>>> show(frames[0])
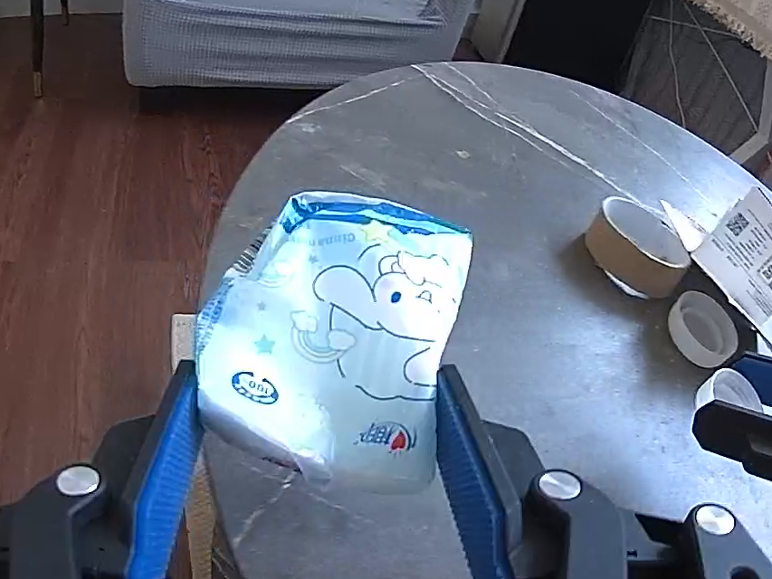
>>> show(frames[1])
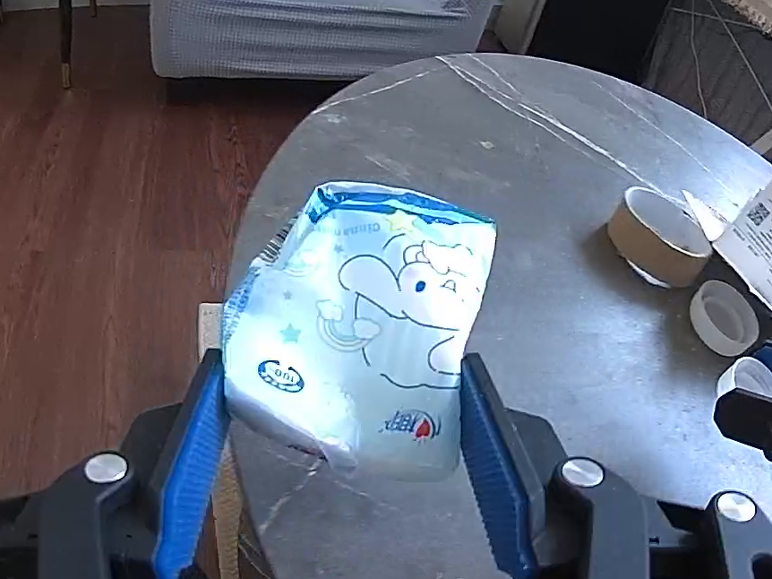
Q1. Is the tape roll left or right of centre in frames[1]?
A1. right

